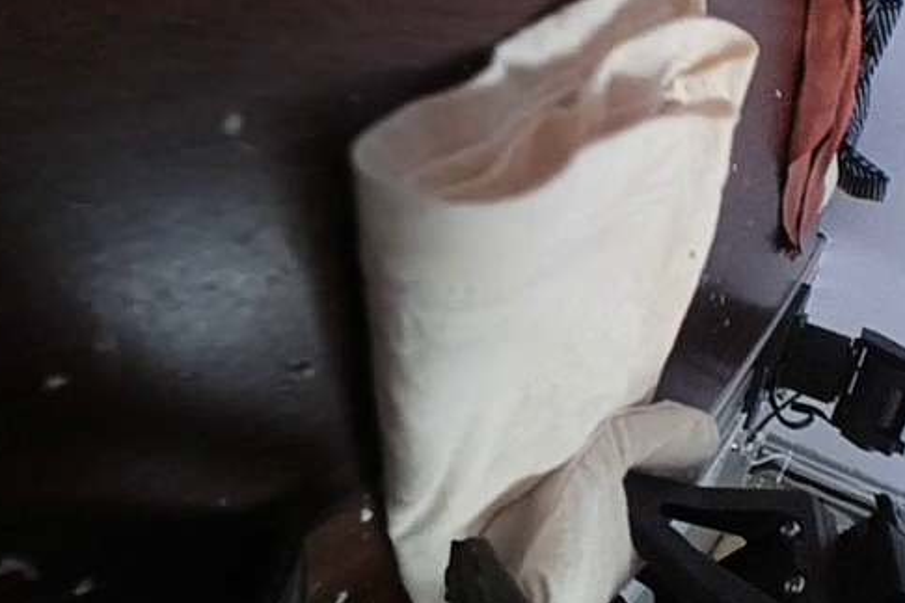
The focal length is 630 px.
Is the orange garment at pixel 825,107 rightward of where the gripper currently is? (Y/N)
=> Y
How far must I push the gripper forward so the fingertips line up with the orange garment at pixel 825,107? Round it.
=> About 0.23 m, forward only.
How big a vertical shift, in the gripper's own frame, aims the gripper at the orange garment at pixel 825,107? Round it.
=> Shift 0.04 m up to line up.
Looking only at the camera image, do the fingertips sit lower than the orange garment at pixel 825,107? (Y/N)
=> Y.
